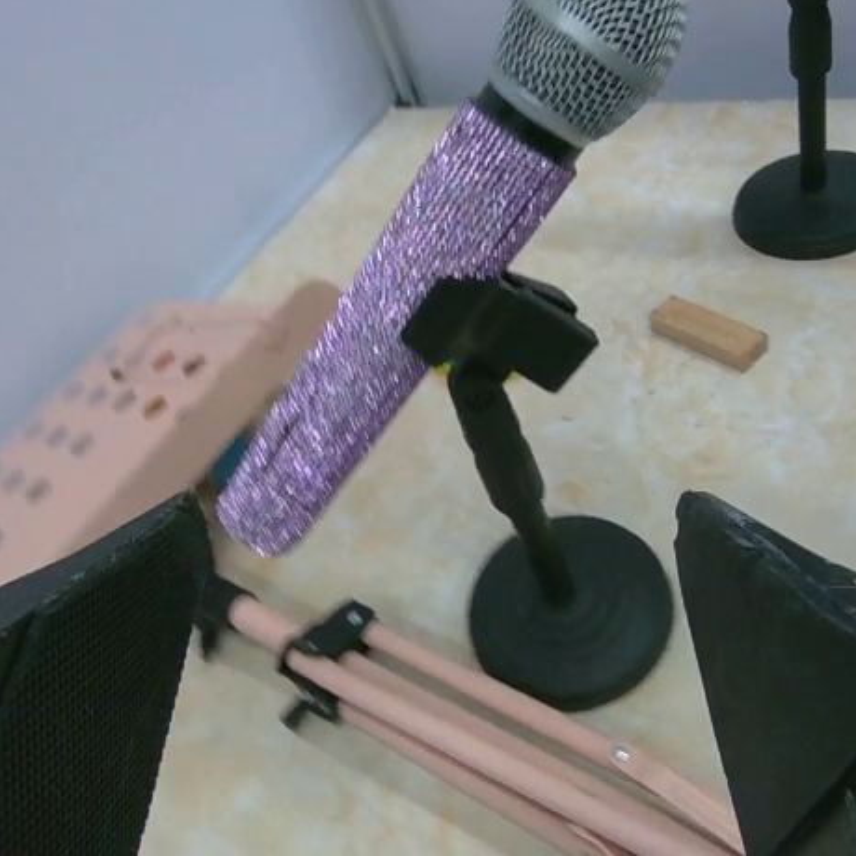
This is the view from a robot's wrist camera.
- So, is the wooden block seen at (682, 321) currently right of my fingers?
(A) Yes
(B) No
- A
- Should the purple-glitter microphone go left or right, in this view, to end up in line with the gripper?
(A) right
(B) left
- B
- Assuming the wooden block seen at (682, 321) stays put, should the purple-glitter microphone be carried down or up in the picture to reach it?
(A) down
(B) up
- A
- Tell me: is the purple-glitter microphone closer to or farther from the camera than the wooden block seen at (682, 321)?
(A) closer
(B) farther
- A
